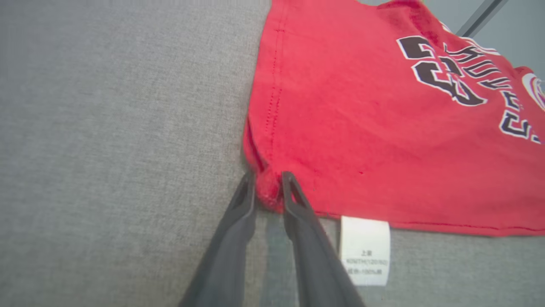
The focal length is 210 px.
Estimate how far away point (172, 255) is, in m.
0.087
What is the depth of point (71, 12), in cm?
14.8
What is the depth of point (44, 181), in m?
0.088
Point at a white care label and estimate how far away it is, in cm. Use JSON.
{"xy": [364, 233], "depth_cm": 10.3}
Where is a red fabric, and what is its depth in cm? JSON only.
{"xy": [407, 146], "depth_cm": 13.4}
